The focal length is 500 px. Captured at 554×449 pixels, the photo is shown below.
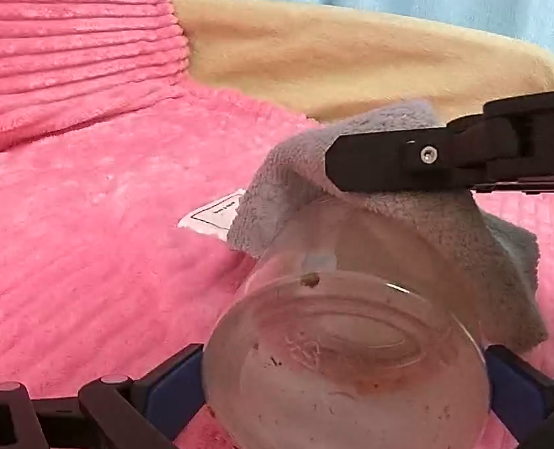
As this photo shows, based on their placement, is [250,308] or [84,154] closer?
[250,308]

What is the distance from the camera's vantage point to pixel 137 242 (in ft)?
1.072

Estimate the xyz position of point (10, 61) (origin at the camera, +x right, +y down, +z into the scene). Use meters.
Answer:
(-0.283, -0.168, 0.444)

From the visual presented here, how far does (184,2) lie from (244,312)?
0.725 meters

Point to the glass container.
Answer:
(345,368)

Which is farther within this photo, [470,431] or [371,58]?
[371,58]

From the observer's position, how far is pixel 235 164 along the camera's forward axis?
1.603 ft

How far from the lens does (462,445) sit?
0.373 ft

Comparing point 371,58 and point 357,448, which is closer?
point 357,448

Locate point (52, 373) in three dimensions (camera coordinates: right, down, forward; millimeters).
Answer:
(-106, 67, 205)

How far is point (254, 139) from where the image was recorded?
0.564 meters

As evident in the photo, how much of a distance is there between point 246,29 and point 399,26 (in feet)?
0.750

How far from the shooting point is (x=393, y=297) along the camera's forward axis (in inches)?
4.36

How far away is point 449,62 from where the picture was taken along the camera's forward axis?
1.891 feet

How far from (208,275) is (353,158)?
0.173 meters

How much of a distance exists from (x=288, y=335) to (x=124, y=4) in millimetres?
633

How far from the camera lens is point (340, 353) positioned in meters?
0.119

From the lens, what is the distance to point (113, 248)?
1.040ft
